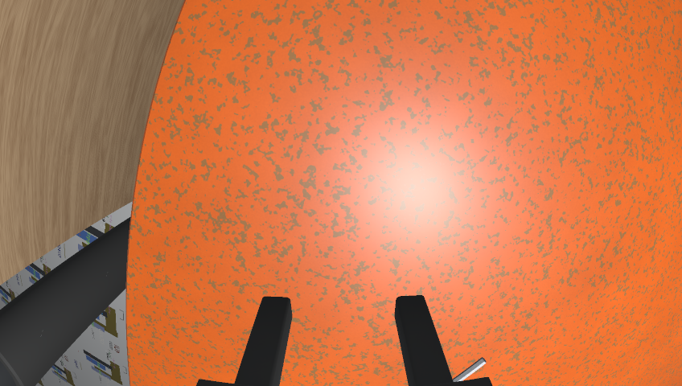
Q1. Gripper needs to face the driver bit at (470, 370). What's the shift across and up/down? Reply in plain English.
A1. Needs 7.0 centimeters right and 4.8 centimeters down to point at the driver bit at (470, 370).

Q2. How far left/right must the TCP travel to sit in line with the spot at pixel (1, 49)? Reply in plain English.
A2. Approximately 27.3 centimeters left.

Q3. Check the distance from my fingertips to the spot at pixel (366, 39). Reply in plain English.
A3. Approximately 11.2 centimeters.

Q4. Which way in the onboard image, up or down, gets the tool pointing at the spot at pixel (116, 43)? Reply in plain English.
A4. Should be up.

Q5. Along the line the hand is pointing, how far ahead of the fingertips does the spot at pixel (116, 43) lie? Reply in plain English.
A5. Around 21.4 centimeters forward.

